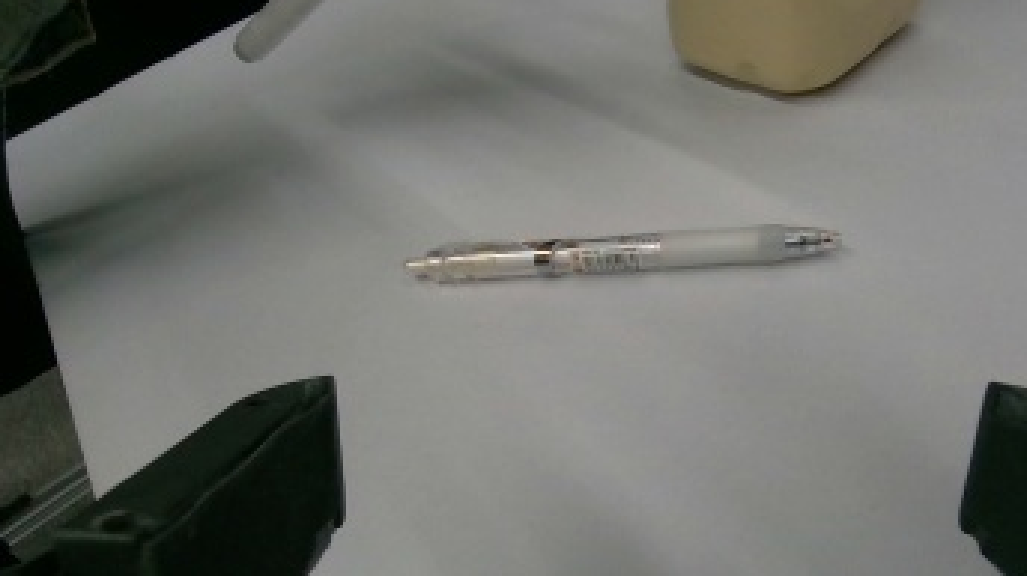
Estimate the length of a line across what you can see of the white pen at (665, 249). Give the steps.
True size ≈ 14.6 cm
Edge pixels: (407, 265), (836, 240)
Size in pixels = √((836 - 407)² + (265 - 240)²) = 430 px
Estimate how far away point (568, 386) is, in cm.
19.2
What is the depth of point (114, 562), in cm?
5.0
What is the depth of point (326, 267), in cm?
26.1
